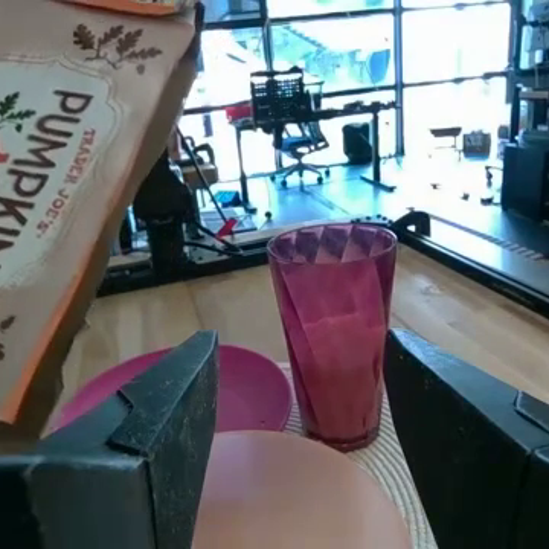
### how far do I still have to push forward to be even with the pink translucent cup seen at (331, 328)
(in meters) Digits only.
0.210

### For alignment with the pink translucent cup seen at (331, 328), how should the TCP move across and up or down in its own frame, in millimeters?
33 to the right / 97 down

